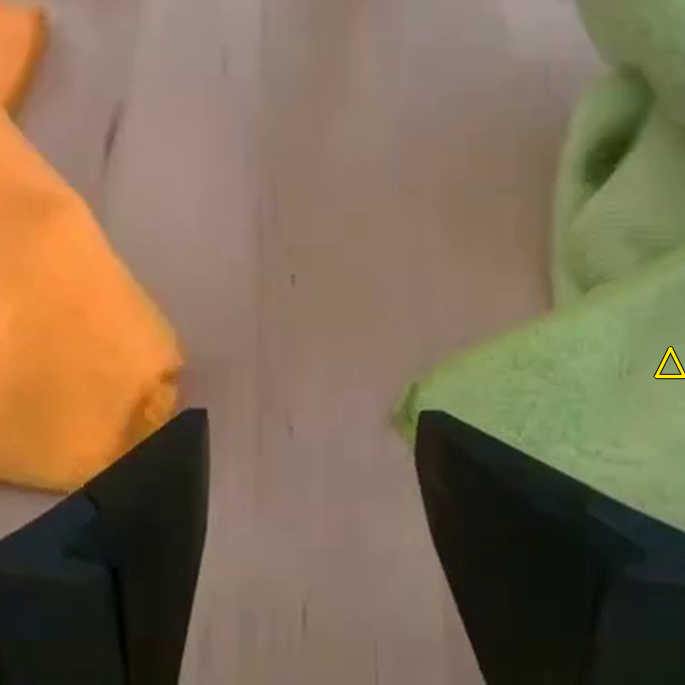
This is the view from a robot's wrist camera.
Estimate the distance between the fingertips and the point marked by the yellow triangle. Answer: Distance is 11.7 centimeters.
